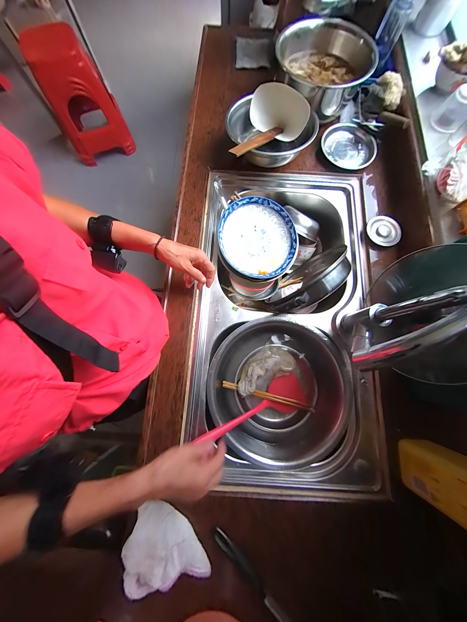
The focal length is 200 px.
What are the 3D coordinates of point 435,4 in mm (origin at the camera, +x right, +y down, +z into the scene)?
(523, -792, 529)

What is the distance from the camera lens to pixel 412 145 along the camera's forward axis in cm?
49.1

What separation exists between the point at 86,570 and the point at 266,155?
0.94 m

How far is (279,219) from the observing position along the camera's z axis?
55.5 centimetres

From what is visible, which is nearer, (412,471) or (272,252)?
(412,471)

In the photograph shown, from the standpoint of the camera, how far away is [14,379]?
16.0cm

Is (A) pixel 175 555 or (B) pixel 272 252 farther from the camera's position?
(B) pixel 272 252

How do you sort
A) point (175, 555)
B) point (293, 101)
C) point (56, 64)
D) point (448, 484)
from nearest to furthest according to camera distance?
point (448, 484) → point (175, 555) → point (293, 101) → point (56, 64)

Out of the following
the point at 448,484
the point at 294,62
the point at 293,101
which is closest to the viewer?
the point at 448,484

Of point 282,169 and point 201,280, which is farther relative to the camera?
point 282,169

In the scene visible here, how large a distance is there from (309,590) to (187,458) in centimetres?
32.8

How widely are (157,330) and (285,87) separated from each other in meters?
0.63

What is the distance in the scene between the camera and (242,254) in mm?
545

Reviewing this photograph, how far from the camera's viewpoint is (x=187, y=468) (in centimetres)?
29.1

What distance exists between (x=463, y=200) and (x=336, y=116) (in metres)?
0.41

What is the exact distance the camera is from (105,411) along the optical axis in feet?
1.08

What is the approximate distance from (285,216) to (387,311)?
0.34 meters

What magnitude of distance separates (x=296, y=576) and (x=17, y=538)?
430 mm

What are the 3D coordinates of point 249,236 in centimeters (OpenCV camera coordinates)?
(4.2, -19.9, 54.8)

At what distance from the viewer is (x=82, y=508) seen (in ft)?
0.80

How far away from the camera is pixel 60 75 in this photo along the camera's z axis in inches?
47.12

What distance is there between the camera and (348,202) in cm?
57.7

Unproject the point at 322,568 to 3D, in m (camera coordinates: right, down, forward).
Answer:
(0.160, 0.463, 0.368)
